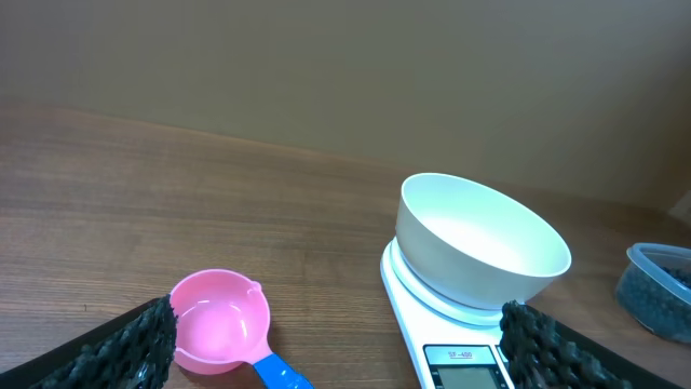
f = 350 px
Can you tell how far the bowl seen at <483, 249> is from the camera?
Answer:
39.7 centimetres.
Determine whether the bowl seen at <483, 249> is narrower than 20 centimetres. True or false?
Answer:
True.
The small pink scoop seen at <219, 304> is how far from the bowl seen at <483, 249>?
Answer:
28.4 centimetres.
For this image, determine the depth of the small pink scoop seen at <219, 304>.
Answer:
27.8 centimetres.
